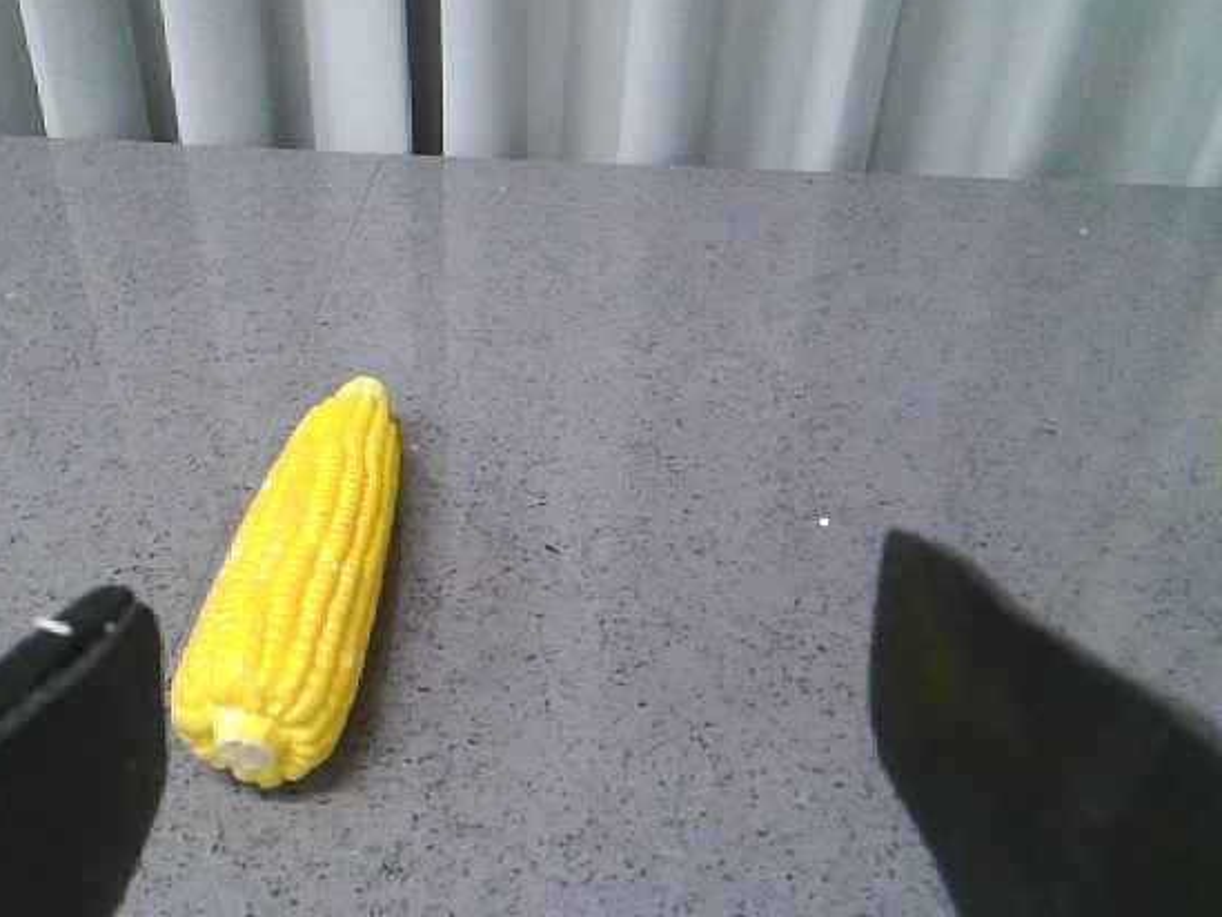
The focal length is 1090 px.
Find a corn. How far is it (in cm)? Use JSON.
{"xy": [270, 671], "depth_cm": 30.3}
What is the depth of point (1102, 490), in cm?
44.0
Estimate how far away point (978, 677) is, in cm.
9.4
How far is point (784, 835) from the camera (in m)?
0.313
